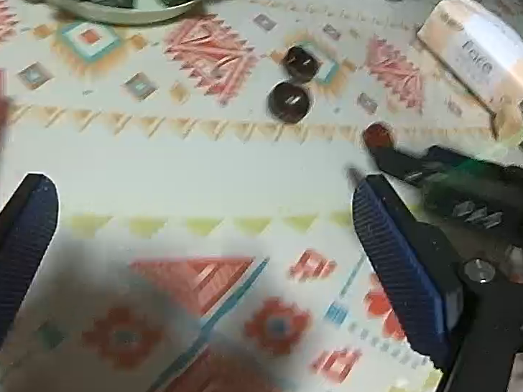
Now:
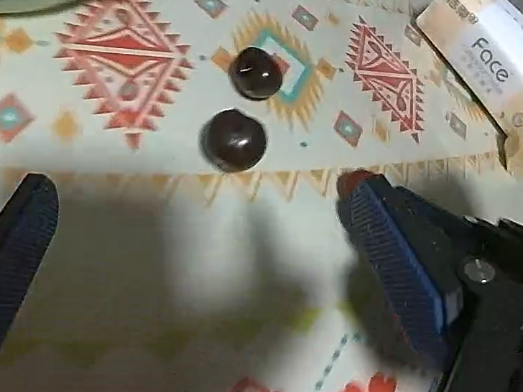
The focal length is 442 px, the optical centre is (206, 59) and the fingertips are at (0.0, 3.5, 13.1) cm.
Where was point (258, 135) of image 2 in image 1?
[305, 97]
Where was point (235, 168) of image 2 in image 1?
[292, 118]
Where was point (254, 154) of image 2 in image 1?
[303, 109]
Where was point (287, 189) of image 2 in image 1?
[327, 135]
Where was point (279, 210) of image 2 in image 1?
[323, 147]
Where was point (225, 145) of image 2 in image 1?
[284, 102]
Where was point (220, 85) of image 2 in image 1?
[276, 72]
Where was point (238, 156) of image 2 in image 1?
[293, 109]
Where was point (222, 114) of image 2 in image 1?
[279, 85]
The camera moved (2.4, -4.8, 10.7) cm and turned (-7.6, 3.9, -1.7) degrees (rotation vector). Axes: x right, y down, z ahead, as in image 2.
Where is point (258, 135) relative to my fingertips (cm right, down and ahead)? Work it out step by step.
In image 1: (305, 97)
Lens distortion: small
Without the rotation = (305, 97) rotated by (7.6, -3.9, 1.7) degrees = (273, 41)
Parallax in y = 41 − 135 = -94 px
Pixels from centre = 41 − 59 = -18 px
Depth = (focal length × move down − pixels from centre × move ahead) / parallax = (442 × (-4.8) − (-18) × 10.7) / (-94) = (-2121.6 − (-192.6)) / (-94) = -1929 / (-94) = 20.5 cm
Right of the camera = (x − centre x) × depth / focal length = (258 − 206) × 20.5 / 442 = 2.4 cm
Down from the camera = (y − centre y) × depth / focal length = (135 − 59) × 20.5 / 442 = 3.5 cm
Offset = (right, down, depth) − fingertips = (2.4, 3.5, 20.5) − (0.0, 3.5, 13.1) = (2.4, 0.0, 7.4) cm
Is that point where the fingertips would close? no
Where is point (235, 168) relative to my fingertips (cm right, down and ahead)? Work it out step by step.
In image 1: (292, 118)
Lens distortion: small
Without the rotation = (292, 118) rotated by (7.6, -3.9, 1.7) degrees = (260, 61)
Parallax in y = 61 − 168 = -107 px
Pixels from centre = 61 − 59 = 2 px
Depth = (focal length × move down − pixels from centre × move ahead) / parallax = (442 × (-4.8) − 2 × 10.7) / (-107) = (-2121.6 − 21.4) / (-107) = -2143 / (-107) = 20.0 cm
Right of the camera ≈ 1.4 cm
Down from the camera ≈ 5.1 cm
Offset = (right, down, depth) − fingertips = (1.4, 5.1, 20.0) − (0.0, 3.5, 13.1) = (1.4, 1.6, 6.9) cm
Is that point where the fingertips would close? no
